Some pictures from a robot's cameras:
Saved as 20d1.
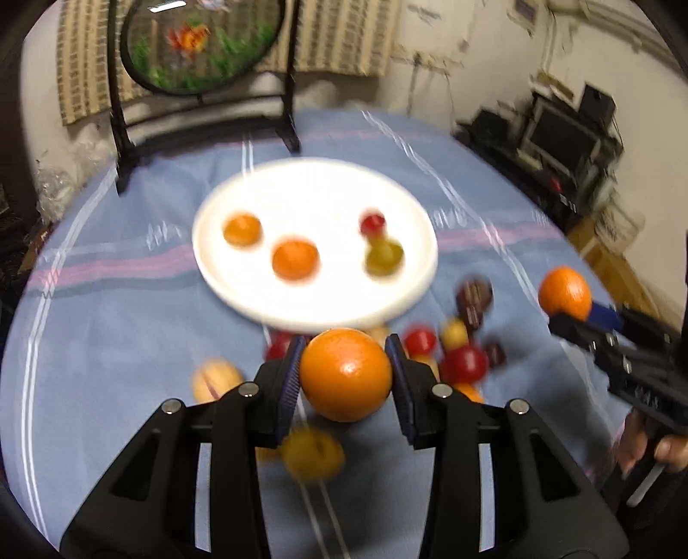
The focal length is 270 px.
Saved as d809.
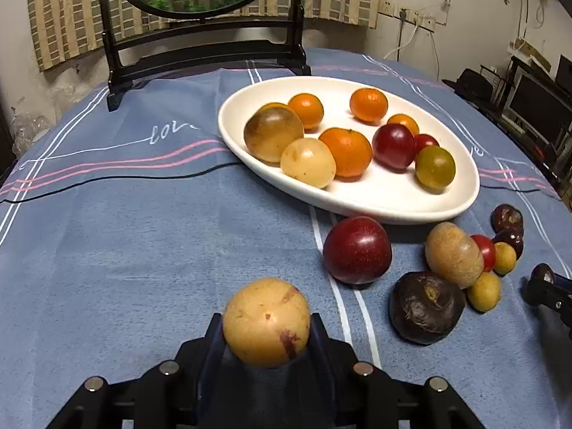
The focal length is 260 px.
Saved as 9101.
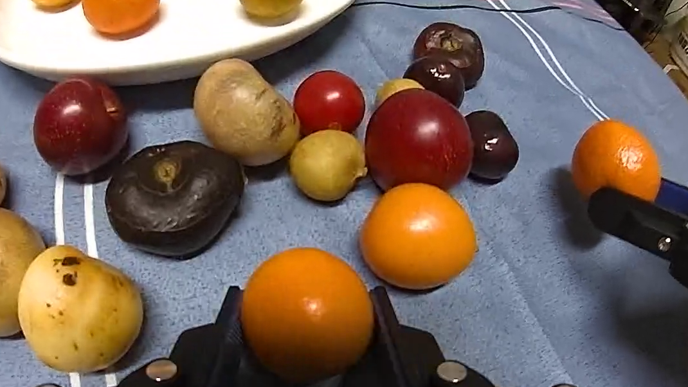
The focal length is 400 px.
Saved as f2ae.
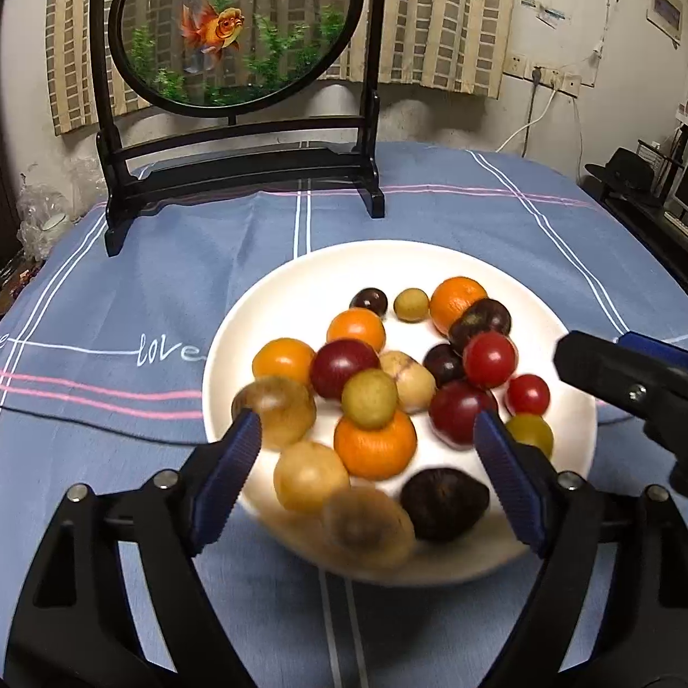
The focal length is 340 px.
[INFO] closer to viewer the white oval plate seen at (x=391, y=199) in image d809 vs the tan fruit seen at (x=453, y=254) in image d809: The tan fruit
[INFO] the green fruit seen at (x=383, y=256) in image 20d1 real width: 3.2 cm
